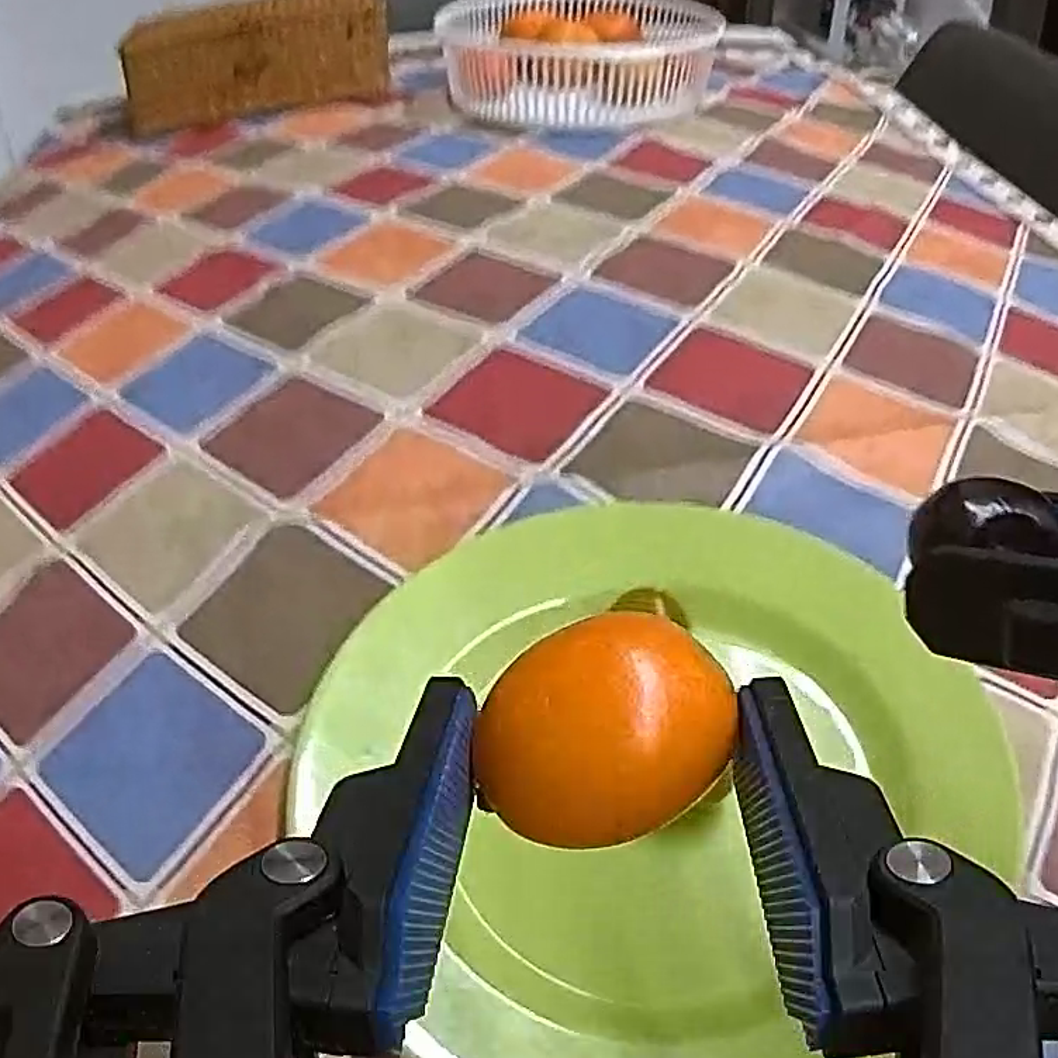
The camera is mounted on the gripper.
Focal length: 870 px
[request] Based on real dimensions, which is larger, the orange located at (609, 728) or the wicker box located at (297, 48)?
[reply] The wicker box.
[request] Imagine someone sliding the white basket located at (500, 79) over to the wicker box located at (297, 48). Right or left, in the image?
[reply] Left.
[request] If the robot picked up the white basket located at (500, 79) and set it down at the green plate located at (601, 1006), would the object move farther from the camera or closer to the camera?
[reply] Closer.
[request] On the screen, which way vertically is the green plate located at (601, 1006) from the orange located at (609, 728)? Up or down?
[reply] Down.
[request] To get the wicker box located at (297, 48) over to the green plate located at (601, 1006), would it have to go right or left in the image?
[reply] Right.
